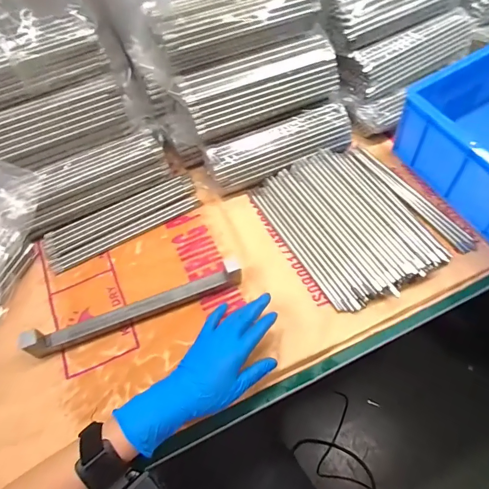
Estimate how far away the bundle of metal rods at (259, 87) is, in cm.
55.7
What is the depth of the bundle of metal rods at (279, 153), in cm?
60.0
